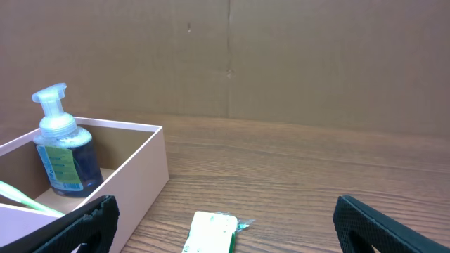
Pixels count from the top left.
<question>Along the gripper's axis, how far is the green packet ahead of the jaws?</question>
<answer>roughly 132 mm</answer>
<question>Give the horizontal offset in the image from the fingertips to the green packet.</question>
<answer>9 mm left</answer>
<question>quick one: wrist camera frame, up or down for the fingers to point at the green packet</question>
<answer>down</answer>
